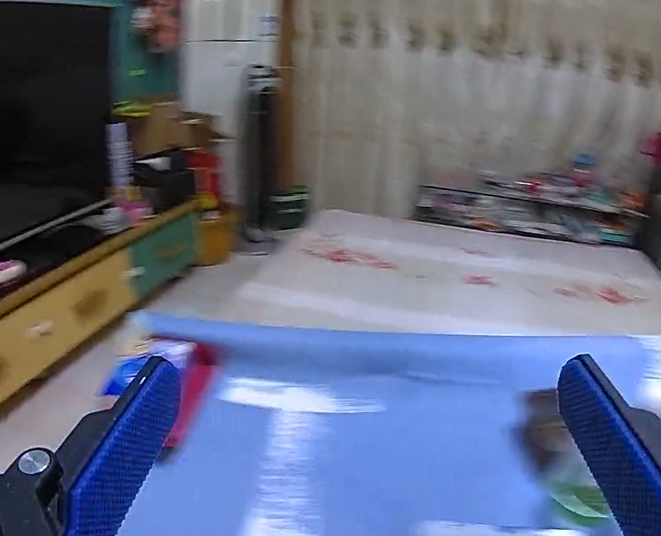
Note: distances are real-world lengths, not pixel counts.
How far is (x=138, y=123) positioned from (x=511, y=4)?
2.169m

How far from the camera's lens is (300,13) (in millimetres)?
2623

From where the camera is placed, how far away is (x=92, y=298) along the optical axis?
5.043 ft

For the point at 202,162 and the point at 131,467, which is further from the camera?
the point at 202,162

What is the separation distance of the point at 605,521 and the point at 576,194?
2.538 m

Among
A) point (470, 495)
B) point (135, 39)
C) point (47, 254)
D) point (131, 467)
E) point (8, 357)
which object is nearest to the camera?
point (131, 467)

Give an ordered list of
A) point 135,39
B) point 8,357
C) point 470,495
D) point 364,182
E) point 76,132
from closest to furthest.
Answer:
1. point 470,495
2. point 8,357
3. point 76,132
4. point 135,39
5. point 364,182

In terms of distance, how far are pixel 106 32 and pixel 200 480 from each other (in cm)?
196.8

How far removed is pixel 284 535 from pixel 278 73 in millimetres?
2669

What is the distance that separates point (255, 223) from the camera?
255.2cm

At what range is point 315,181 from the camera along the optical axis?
3.004 metres

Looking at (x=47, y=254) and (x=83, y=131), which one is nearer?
(x=47, y=254)

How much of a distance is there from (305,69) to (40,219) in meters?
1.878

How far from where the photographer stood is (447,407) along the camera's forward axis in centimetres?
36.1

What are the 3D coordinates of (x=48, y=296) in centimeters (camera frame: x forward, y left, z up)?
(132.6, 92.2, -10.7)

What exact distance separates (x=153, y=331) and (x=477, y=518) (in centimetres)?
31.4

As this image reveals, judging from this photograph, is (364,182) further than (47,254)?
Yes

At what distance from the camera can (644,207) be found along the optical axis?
223.5 cm

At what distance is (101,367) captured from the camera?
1.502m

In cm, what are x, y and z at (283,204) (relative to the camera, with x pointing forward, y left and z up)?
(274.4, 28.3, 37.3)

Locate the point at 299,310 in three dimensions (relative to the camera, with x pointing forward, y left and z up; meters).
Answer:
(1.604, 0.109, -0.145)

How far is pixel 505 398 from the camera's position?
0.364 metres

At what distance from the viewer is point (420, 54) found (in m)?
2.571
